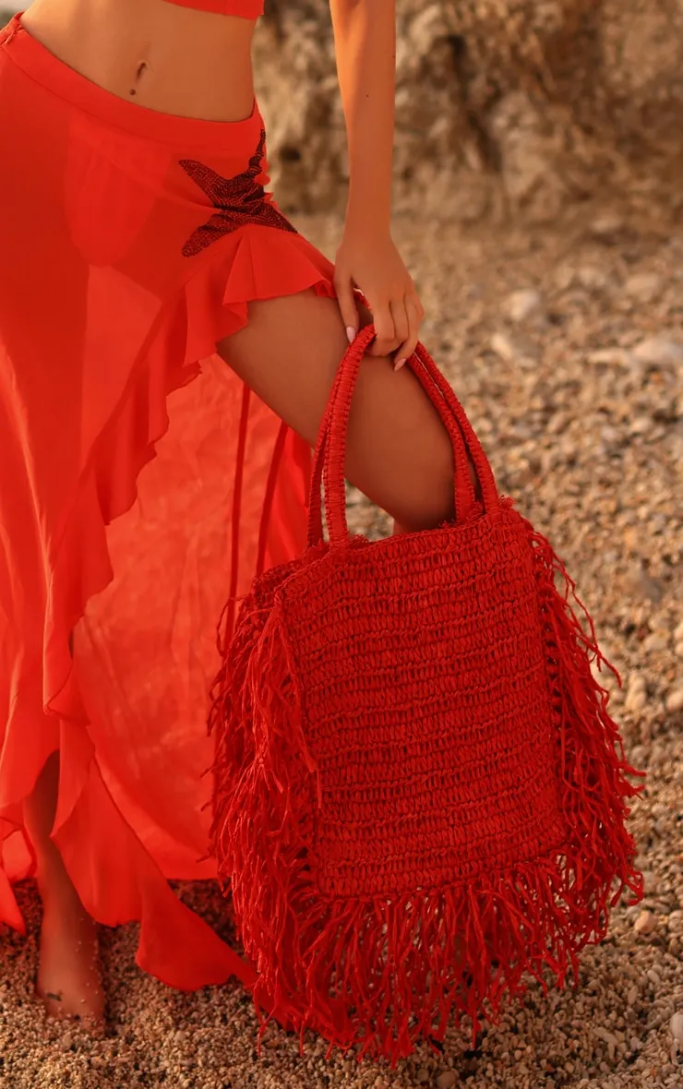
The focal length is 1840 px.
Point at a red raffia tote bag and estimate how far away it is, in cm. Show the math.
Pixel: (416, 761)
Endpoints: (405, 1056), (422, 348)
Span in pixels = √((422 − 405)² + (1056 − 348)²) = 708 px
True span ≈ 69.0 cm
Distance from the camera = focal length × true span ÷ span in pixels = 1840 × 69.0 ÷ 708 = 179.3 cm
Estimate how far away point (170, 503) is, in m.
2.159
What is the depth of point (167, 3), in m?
1.760
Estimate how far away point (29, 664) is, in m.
1.986
